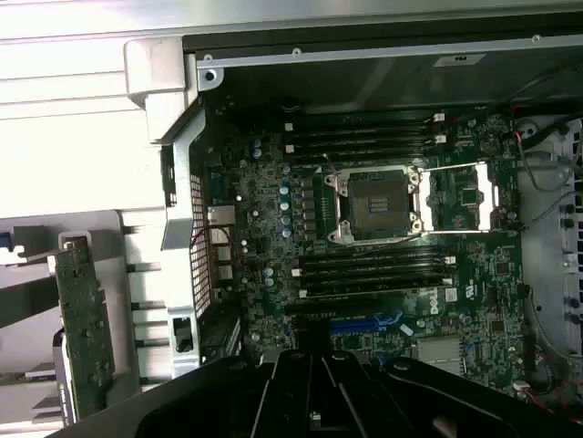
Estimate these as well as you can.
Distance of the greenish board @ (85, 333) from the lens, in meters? 0.307 m
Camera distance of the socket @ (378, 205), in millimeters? 352 mm
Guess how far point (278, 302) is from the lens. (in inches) 13.9 in
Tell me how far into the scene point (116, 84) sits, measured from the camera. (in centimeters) 36.3 cm
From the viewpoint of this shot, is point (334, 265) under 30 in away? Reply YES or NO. YES
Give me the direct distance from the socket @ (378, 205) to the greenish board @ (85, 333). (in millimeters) 290 mm
